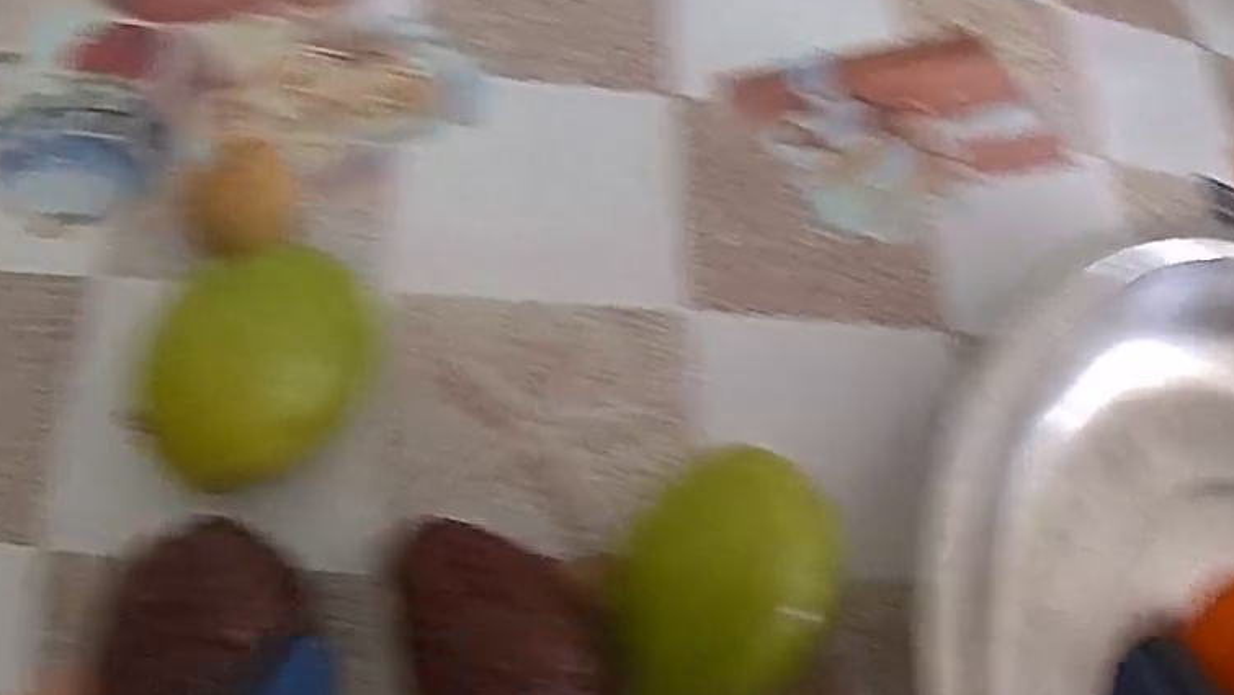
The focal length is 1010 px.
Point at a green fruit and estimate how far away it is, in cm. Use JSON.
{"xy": [726, 581], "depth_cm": 16.0}
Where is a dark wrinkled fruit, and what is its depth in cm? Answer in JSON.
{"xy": [499, 625], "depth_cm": 15.0}
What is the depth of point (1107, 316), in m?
0.223
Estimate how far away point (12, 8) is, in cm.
20.4
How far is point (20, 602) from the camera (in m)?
0.149
